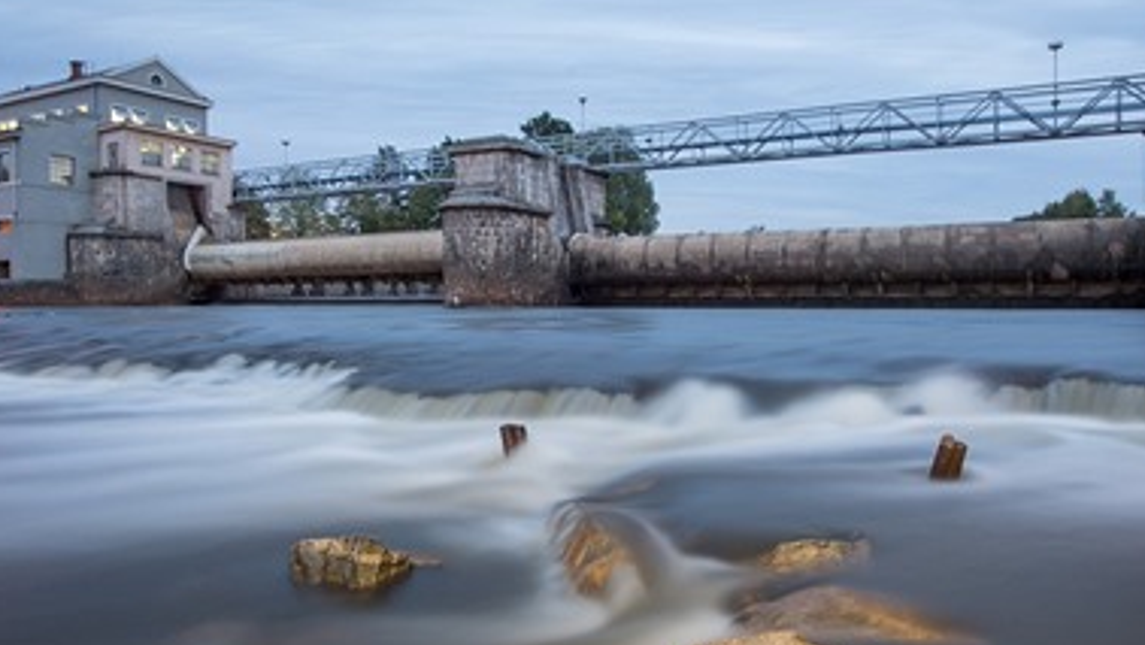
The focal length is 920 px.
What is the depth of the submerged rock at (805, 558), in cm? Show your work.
Opposite edges: (755, 562), (869, 546)
Actual size ≈ 38.9 cm
Apparent size = √((869 − 755)² + (562 − 546)²) = 115 px
Distance = focal length × actual size / apparent size = 920 × 38.9 / 115 = 311.2 cm
